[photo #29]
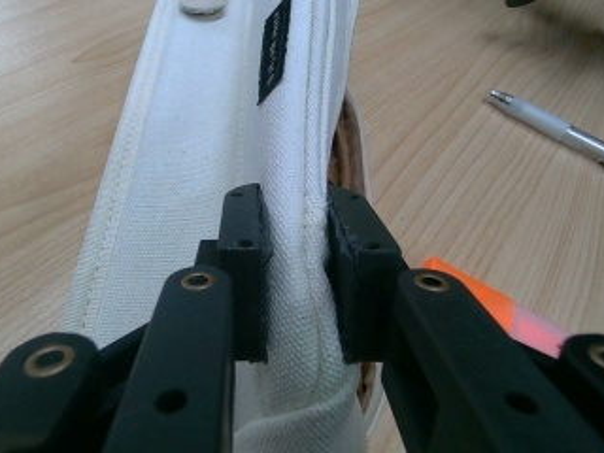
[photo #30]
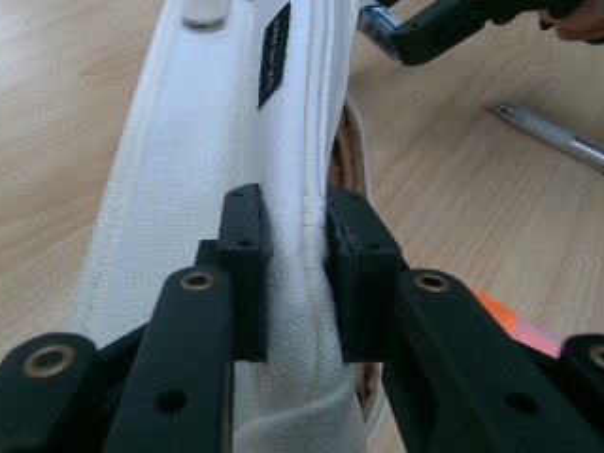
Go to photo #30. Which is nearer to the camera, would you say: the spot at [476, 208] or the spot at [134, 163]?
the spot at [134, 163]
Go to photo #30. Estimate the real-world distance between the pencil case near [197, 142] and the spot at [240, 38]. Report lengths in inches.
2.9 inches
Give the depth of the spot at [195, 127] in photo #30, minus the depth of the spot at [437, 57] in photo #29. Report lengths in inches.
-3.8 inches
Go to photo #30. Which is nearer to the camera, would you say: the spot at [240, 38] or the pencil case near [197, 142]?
the pencil case near [197, 142]
